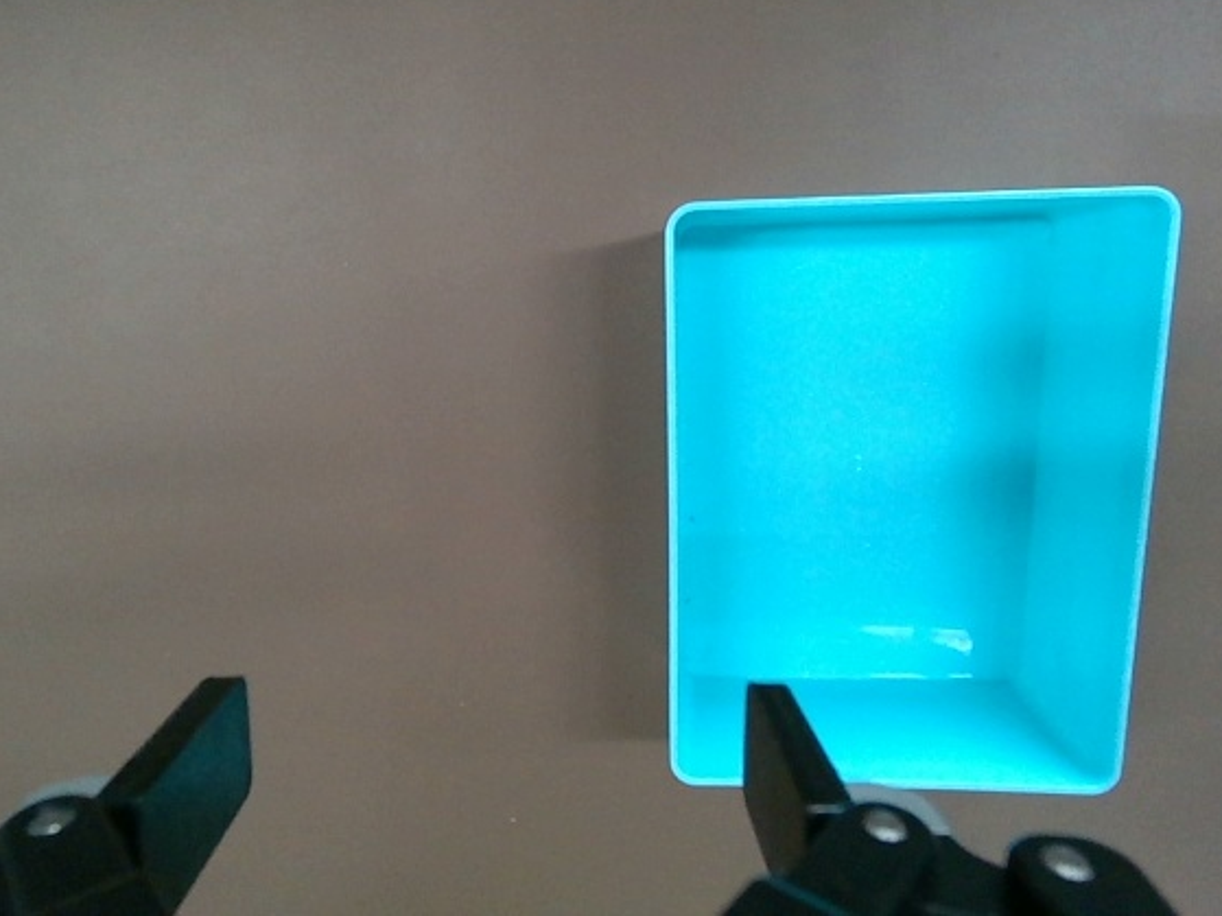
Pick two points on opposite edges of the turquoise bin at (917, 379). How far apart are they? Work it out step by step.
True span ≈ 25.6 cm
Edge pixels: (670, 489), (1150, 489)
Span in pixels = 1150 - 670 = 480 px
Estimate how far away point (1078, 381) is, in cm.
47.1
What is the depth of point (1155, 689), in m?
0.54
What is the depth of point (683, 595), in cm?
55.4
